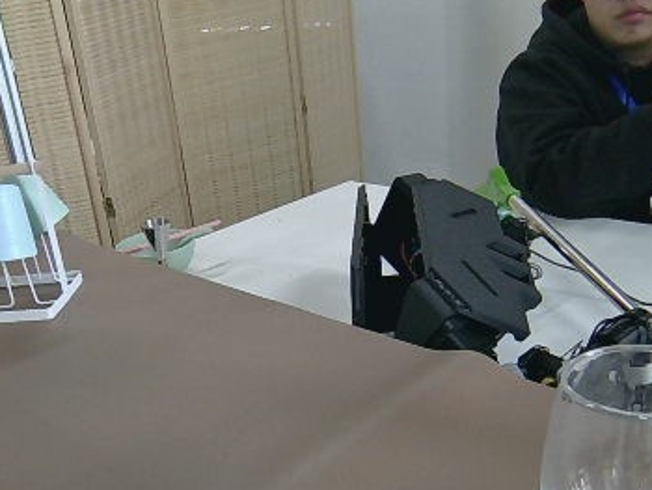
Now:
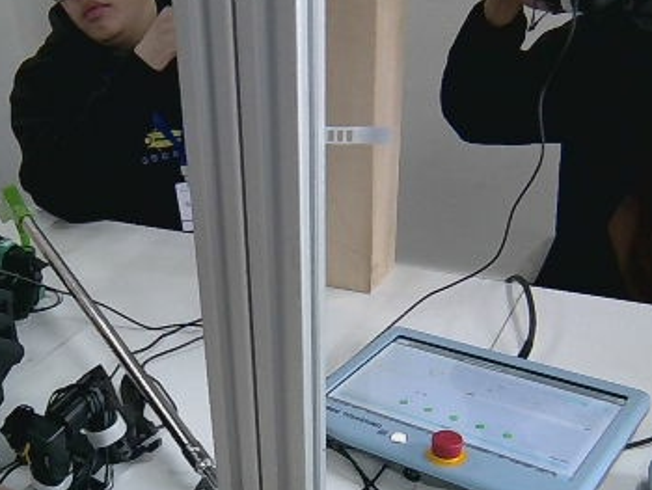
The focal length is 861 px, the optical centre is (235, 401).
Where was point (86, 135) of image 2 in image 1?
[567, 127]
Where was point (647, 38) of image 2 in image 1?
out of view
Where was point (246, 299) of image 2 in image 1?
out of view
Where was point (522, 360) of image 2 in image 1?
out of view
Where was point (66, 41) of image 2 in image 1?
[555, 40]
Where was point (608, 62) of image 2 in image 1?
out of view
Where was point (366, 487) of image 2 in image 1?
out of view
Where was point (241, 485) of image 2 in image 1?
out of view
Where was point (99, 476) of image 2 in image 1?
hidden
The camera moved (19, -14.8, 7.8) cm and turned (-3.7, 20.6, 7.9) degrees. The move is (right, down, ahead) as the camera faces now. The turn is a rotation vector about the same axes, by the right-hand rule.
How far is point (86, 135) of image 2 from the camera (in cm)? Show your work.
Same point in image 1: (567, 127)
Lens distortion: small
With the camera's turn undone = (567, 127) rotated by (3.7, -20.6, -7.9) degrees = (205, 62)
Disparity in x = 205 - 86 = 119 px
Pixels from centre = 205 - 235 = -30 px
Depth = (focal length · move right - pixels from centre · move ahead) / disparity = (861 · 19 - (-30) · 7.8) / 119 = (16359 - (-234)) / 119 = 16593 / 119 = 139.4 cm
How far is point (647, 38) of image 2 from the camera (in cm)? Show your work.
Same point in image 1: out of view, so can't triangulate
Depth by eye ≈ 114.5 cm
